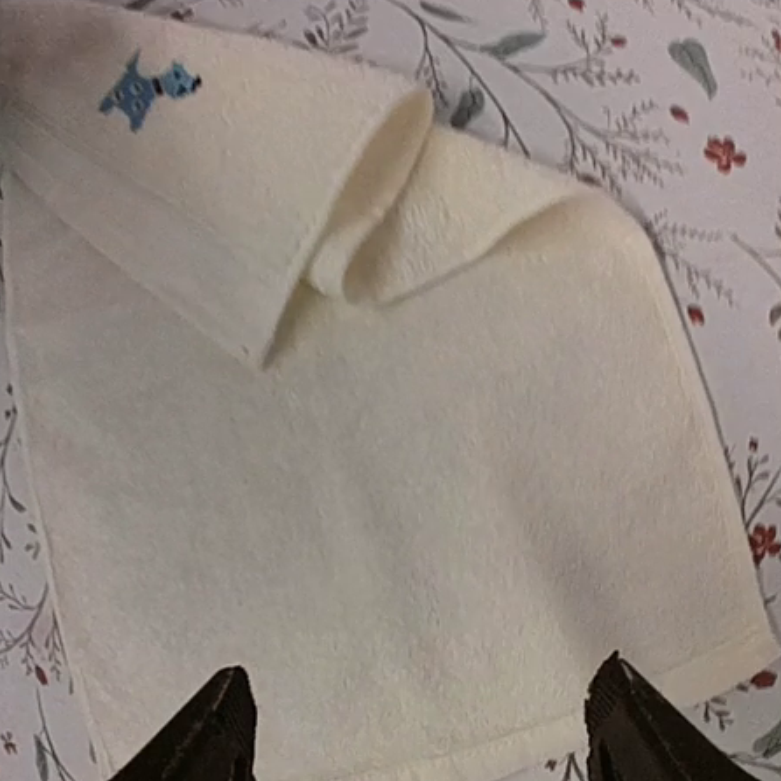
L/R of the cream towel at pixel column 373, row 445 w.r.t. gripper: Left.
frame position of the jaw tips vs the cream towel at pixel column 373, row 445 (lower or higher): Lower.
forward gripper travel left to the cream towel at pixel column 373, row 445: 10 centimetres.
